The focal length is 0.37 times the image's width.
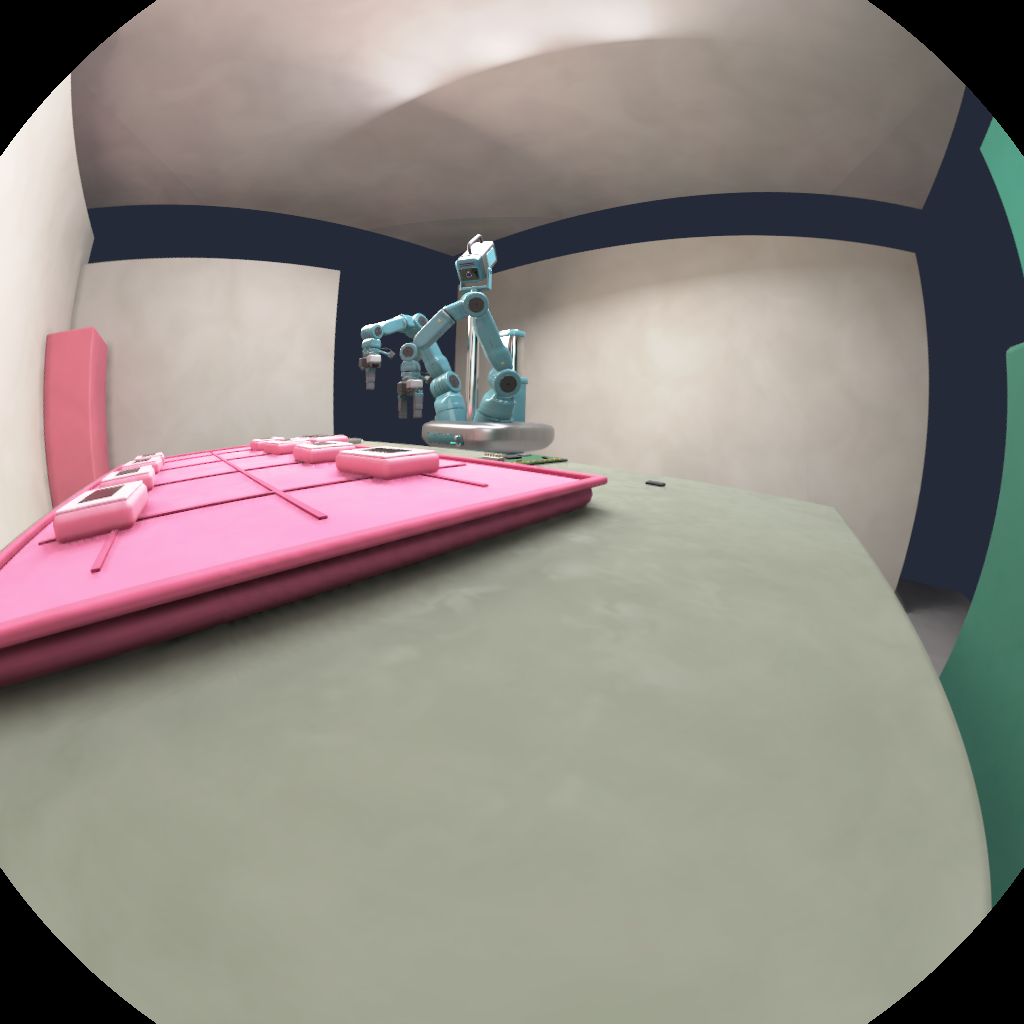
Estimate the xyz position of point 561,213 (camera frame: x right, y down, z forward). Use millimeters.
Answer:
(353, -2126, 2071)

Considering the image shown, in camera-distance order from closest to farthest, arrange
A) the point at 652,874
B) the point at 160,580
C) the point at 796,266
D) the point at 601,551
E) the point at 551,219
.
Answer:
1. the point at 652,874
2. the point at 160,580
3. the point at 601,551
4. the point at 796,266
5. the point at 551,219

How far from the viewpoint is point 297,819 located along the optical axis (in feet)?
0.242

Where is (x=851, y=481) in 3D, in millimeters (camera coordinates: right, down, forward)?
(1755, -158, 1378)

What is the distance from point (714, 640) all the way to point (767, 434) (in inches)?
78.49

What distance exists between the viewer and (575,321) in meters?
2.259

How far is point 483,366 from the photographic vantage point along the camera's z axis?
2.844m

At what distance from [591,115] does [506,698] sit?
2.147m

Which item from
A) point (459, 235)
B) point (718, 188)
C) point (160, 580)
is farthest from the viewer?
point (459, 235)

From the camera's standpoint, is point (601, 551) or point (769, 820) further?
point (601, 551)

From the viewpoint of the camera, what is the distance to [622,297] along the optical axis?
2013mm

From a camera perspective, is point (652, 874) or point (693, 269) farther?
point (693, 269)

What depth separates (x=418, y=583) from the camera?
0.807 ft

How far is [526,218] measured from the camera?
2.179 metres

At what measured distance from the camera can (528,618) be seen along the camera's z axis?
8.18 inches

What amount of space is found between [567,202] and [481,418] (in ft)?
6.128

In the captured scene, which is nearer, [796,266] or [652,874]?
[652,874]

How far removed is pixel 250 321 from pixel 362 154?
116.5cm

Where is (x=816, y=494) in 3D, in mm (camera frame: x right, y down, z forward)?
(1603, -92, 1523)

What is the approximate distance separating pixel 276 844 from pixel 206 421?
7.704 ft

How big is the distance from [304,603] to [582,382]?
7.809 feet

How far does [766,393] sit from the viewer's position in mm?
1611

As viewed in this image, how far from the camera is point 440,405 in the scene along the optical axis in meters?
1.588
